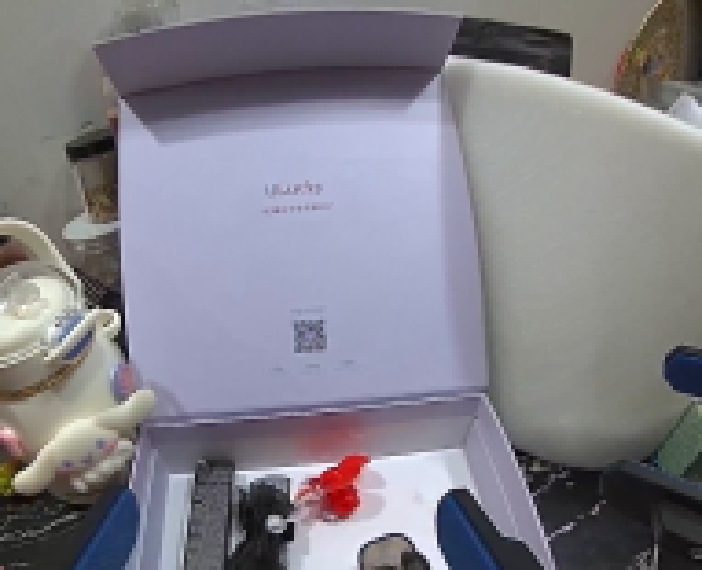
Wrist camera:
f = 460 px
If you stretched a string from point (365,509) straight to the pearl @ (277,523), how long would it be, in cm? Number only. 6.9
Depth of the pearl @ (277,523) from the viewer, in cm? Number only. 22.1
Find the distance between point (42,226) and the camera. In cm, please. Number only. 39.0
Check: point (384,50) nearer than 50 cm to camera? yes
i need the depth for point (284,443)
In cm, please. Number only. 27.7
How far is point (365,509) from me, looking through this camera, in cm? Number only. 26.7
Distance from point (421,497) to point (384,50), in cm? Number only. 29.4
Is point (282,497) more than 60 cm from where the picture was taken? no
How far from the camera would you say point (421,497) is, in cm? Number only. 27.5
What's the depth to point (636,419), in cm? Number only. 26.8
